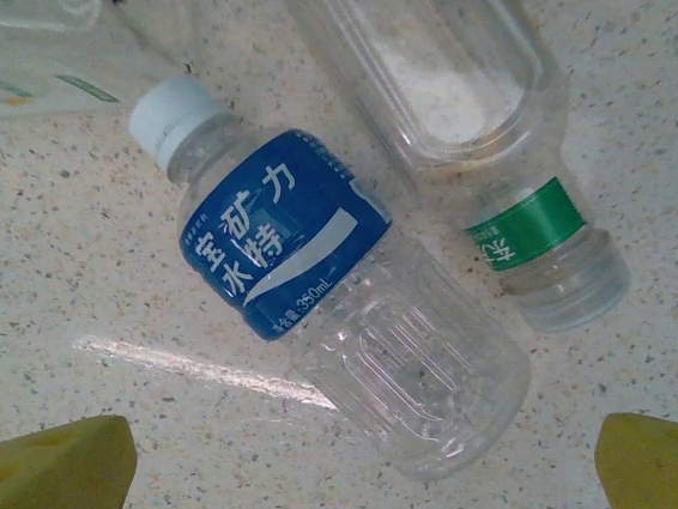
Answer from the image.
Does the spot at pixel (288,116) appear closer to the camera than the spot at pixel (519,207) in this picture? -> no
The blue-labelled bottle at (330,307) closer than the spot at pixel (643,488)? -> no
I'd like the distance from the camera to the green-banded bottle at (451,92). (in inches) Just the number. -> 5.4
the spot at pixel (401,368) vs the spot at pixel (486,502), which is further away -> spot at pixel (486,502)
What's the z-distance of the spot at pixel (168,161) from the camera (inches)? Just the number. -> 6.2
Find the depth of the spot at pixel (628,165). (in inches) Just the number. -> 7.4
